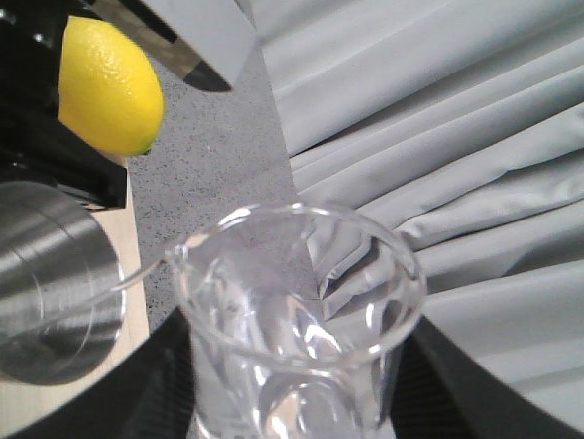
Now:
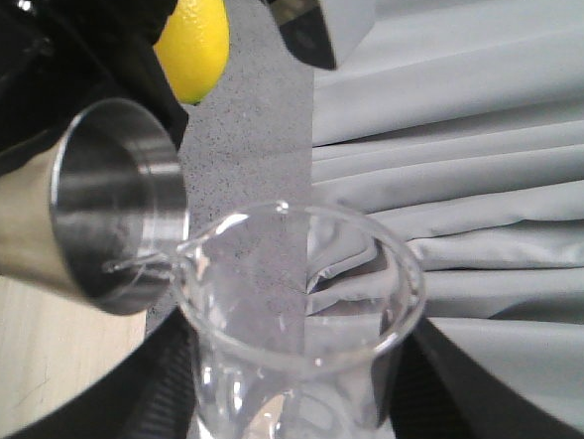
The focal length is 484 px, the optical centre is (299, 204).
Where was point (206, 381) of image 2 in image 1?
moved
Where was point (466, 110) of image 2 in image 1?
[425, 81]
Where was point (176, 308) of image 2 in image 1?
on the gripper
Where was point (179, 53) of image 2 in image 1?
[111, 111]
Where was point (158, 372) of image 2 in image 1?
on the gripper
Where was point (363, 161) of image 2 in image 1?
[340, 157]
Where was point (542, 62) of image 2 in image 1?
[484, 13]
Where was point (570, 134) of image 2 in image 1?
[530, 75]
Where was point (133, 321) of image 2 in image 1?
hidden
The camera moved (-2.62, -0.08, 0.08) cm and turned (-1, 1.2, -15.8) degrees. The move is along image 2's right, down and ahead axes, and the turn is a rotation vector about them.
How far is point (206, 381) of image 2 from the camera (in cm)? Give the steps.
In image 1: it moved, so can't triangulate
Estimated depth ≈ 9.7 cm
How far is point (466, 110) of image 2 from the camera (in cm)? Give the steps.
In image 1: (425, 81)
Lens distortion: small
Without the rotation = (425, 81) rotated by (1, -1.2, 15.8) degrees = (445, 110)
Disparity in x = 445 - 466 = -21 px
Pixels from centre = 445 - 299 = 146 px
Depth = (focal length · move right - pixels from centre · move ahead) / disparity = (484 · (-2.62) - 146 · 0.08) / (-21) = (-1268.08 - 11.68) / (-21) = -1279.76 / (-21) = 60.9 cm
